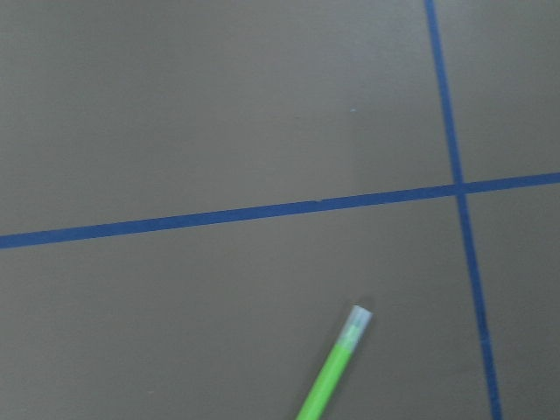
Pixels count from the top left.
does the point at (332, 333) exceed 600 mm in distance from the camera Answer: nope
Of the two, the point at (91, 397) and the point at (532, 92), which is closest to the camera? Answer: the point at (91, 397)
How much is the distance from the point at (135, 82) to the point at (261, 199)? Answer: approx. 147 mm
The point at (433, 263) and the point at (145, 150): distance? Answer: approx. 270 mm
